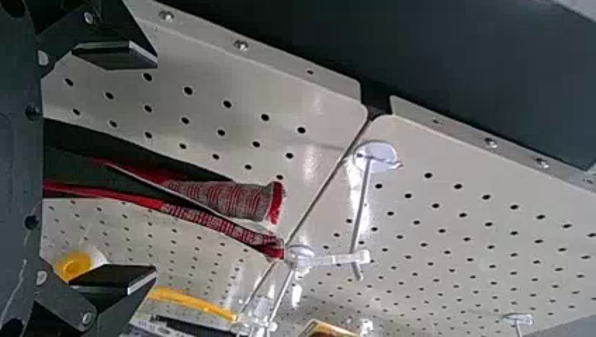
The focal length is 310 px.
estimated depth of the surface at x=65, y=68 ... 21.6 cm
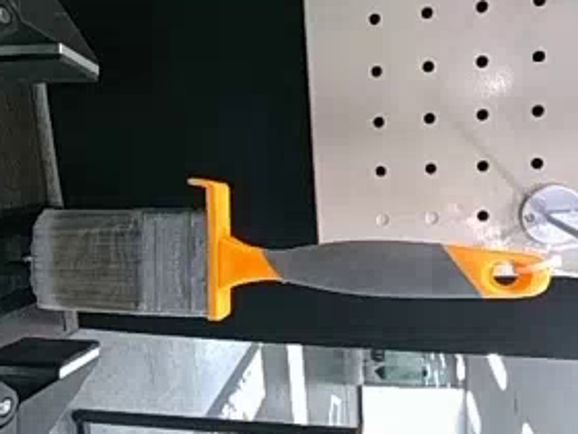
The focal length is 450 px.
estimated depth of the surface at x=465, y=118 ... 26.4 cm
